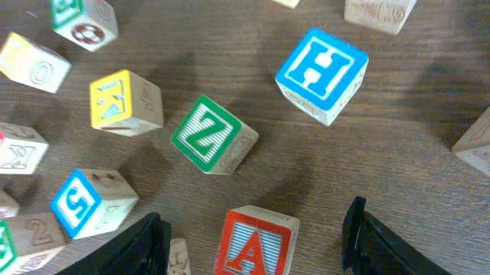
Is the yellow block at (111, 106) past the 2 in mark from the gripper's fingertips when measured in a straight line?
Yes.
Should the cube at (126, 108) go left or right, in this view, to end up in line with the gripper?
right
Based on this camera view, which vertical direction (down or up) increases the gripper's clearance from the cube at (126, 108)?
down
